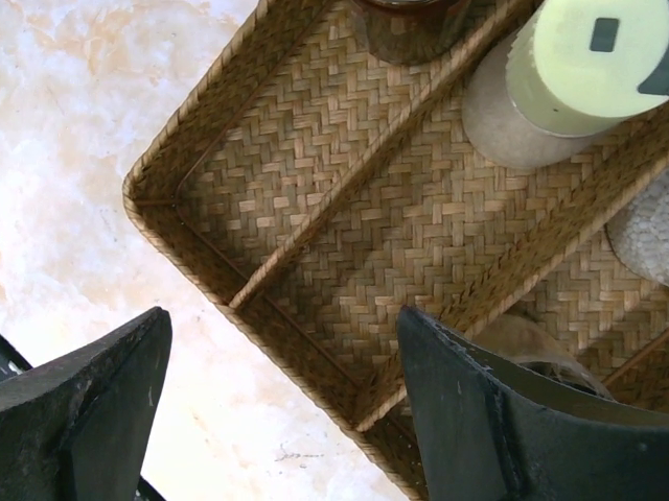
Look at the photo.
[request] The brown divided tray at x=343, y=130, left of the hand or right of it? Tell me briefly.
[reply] It's right for the brown divided tray at x=343, y=130.
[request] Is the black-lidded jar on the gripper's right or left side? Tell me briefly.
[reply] Hmm, right.
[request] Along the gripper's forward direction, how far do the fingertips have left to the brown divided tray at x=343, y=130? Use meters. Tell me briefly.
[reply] The brown divided tray at x=343, y=130 is 0.138 meters ahead.
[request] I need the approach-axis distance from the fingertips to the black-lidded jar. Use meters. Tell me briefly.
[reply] 0.114 meters along the approach axis.
